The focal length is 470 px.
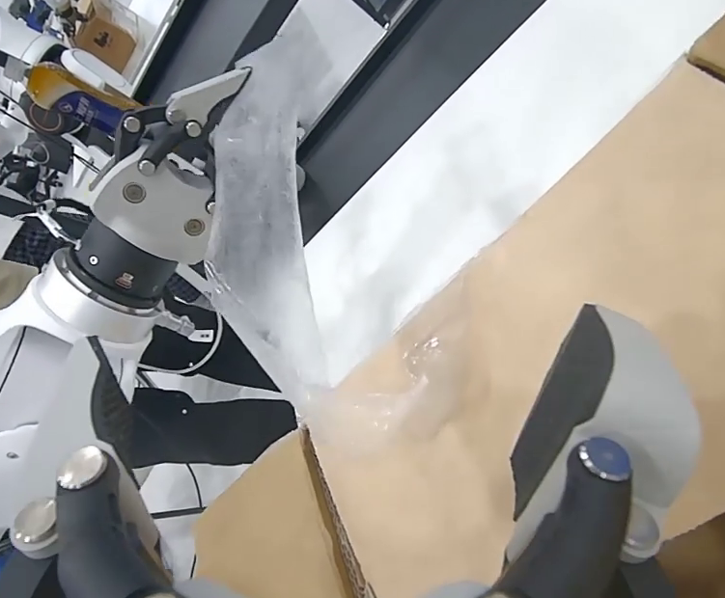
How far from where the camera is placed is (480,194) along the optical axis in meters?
0.406

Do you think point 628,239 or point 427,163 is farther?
point 427,163

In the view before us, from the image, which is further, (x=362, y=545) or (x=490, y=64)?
(x=490, y=64)

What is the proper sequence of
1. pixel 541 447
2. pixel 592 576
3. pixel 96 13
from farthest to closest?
pixel 96 13, pixel 541 447, pixel 592 576

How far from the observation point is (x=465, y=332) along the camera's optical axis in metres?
0.200

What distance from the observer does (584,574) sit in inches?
2.63

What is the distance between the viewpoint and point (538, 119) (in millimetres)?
383

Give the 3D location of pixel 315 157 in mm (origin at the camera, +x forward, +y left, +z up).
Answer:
(959, 98, 281)

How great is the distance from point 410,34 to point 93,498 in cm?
94.0

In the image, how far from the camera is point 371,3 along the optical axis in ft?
4.714

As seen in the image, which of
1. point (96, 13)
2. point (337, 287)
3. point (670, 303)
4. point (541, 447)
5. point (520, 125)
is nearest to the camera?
point (541, 447)

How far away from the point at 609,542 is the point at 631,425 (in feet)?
0.068

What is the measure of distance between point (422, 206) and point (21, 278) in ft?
1.901

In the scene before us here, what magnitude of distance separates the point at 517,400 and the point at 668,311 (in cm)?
6.1

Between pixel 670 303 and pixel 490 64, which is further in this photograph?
pixel 490 64

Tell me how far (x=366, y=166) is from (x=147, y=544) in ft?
2.652

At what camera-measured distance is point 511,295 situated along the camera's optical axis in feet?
0.620

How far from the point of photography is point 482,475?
0.598 feet

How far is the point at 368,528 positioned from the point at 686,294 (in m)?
0.159

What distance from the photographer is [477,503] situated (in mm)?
182

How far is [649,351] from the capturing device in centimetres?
8.9

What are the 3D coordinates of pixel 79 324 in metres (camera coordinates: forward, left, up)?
(0.270, 0.165, -0.017)

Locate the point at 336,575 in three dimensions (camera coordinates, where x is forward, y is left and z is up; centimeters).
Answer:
(21.0, 1.2, -12.4)
